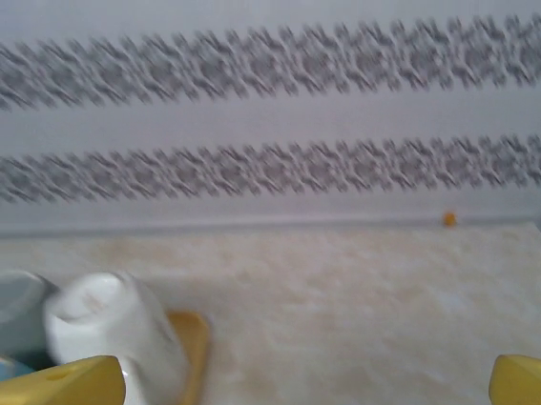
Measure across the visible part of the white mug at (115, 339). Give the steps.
True size ≈ 12.6 cm
Edge pixels: (65, 285), (176, 404)
Apparent size = sqrt((176 - 65)^2 + (404 - 285)^2) = 163 px
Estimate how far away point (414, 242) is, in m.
0.473
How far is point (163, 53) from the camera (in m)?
0.421
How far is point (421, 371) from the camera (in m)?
0.327
